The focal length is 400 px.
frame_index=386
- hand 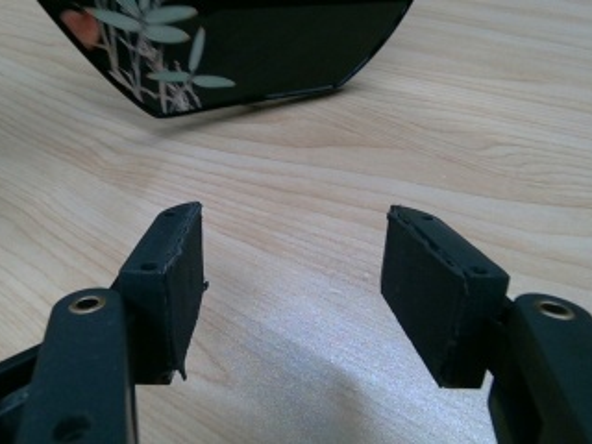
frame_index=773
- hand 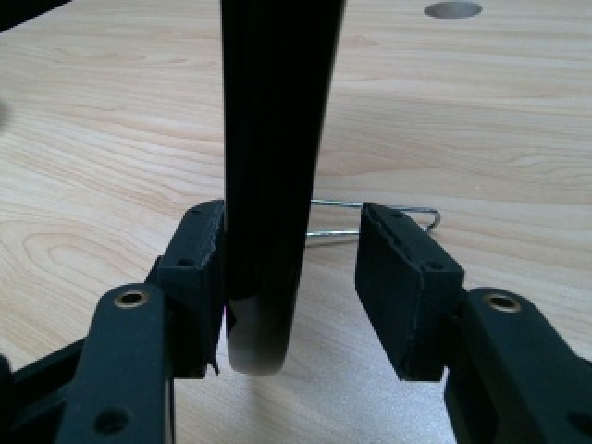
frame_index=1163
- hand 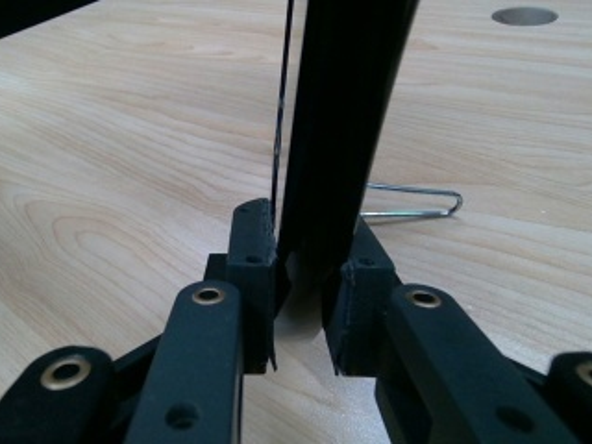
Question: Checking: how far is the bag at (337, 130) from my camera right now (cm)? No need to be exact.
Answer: approximately 7cm

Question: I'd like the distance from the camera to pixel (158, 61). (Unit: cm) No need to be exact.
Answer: approximately 36cm

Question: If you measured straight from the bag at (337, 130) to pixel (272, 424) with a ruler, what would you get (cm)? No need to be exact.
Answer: approximately 10cm

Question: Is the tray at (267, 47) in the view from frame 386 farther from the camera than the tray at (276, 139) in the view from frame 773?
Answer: yes

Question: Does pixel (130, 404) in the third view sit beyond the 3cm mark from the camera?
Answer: yes

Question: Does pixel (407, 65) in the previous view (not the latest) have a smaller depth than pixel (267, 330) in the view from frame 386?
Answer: no

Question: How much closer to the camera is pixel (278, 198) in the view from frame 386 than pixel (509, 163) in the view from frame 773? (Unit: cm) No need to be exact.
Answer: 5cm

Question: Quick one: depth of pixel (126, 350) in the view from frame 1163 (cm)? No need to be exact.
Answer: approximately 15cm

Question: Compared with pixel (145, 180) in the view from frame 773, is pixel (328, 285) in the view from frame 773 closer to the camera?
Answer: yes

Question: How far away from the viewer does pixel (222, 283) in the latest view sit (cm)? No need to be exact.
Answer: approximately 7cm

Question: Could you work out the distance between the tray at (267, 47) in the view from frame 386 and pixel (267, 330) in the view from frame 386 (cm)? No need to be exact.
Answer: approximately 13cm

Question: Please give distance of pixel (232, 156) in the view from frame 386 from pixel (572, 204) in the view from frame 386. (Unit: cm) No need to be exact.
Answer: approximately 15cm

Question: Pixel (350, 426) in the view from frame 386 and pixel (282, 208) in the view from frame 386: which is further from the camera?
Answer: pixel (282, 208) in the view from frame 386

